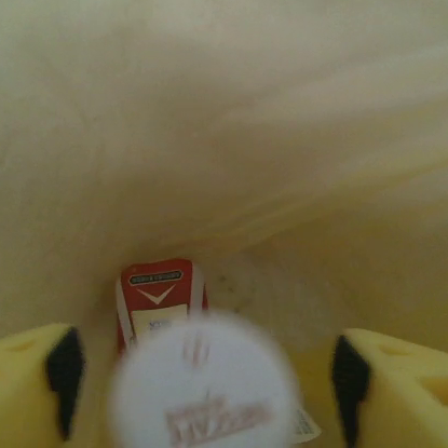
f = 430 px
> Which way should the end effector shift to line up with the blurred red-labelled bottle located at 154,299, left or right?
Left.
> Say the depth of the blurred red-labelled bottle located at 154,299. Answer in cm. A rough figure will do.
30 centimeters.
